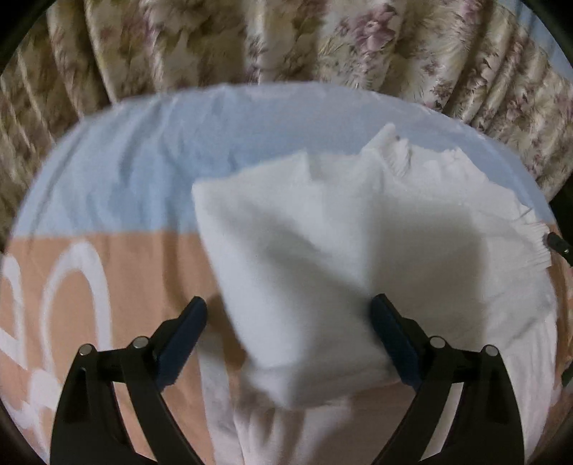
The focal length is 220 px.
[INFO] estimated depth of the spot at pixel (182, 140): 18.6 centimetres
[INFO] estimated depth of the spot at pixel (207, 179): 16.5 centimetres
[INFO] estimated depth of the spot at pixel (386, 185): 16.7 centimetres
[INFO] estimated depth of the spot at pixel (358, 251): 12.6 centimetres
[INFO] estimated depth of the spot at pixel (414, 277): 13.0 centimetres
